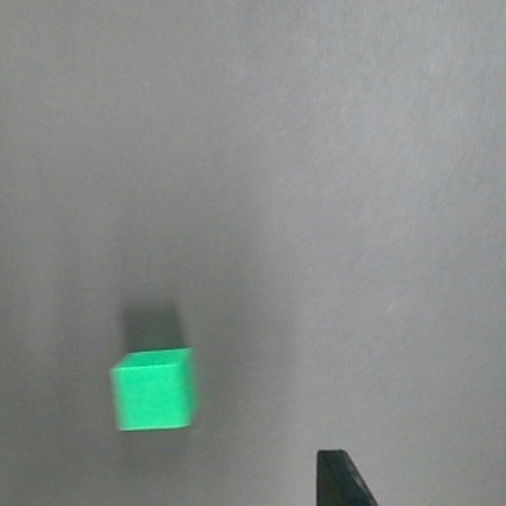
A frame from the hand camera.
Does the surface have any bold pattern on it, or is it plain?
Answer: It's plain, with only a faint grain and some soft shading.
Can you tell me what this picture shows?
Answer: A bright green cube sits on a plain grey surface, with a dark gripper tip poking in at the bottom edge.
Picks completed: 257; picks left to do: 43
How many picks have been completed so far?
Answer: 257 picks have been completed.
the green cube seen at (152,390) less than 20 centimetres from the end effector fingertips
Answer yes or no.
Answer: Yes
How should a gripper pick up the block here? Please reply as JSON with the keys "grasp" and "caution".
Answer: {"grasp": "Close the fingers on two opposite flat sides and lift straight up", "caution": "Centre the fingers first so it doesn't twist or slide"}
